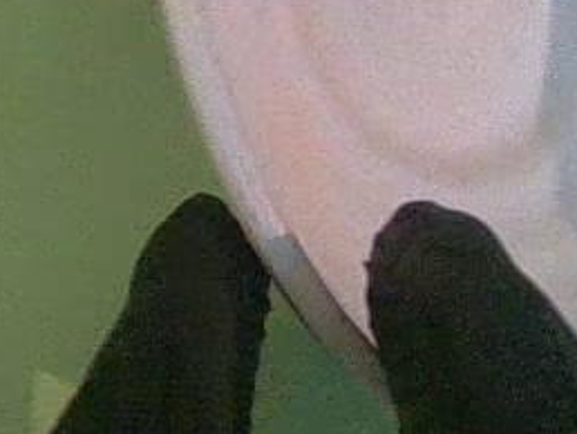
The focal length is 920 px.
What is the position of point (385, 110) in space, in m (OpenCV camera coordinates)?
(0.014, -0.016, 0.137)

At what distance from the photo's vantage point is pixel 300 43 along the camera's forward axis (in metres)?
0.127

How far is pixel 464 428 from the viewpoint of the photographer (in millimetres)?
71

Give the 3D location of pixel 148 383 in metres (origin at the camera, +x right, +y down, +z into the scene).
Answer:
(-0.011, 0.013, 0.071)

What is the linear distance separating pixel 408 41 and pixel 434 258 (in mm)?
62

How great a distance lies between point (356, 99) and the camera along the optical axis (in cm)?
13.4

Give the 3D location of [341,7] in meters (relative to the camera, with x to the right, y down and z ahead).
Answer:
(0.008, -0.030, 0.132)

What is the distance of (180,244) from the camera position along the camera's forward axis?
8.5 cm

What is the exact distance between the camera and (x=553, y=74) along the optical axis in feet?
0.514

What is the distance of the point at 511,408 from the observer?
70mm

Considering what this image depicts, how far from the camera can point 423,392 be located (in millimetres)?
76

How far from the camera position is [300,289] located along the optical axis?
0.092 metres

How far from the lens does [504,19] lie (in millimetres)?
149

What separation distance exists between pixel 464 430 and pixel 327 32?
2.92 inches
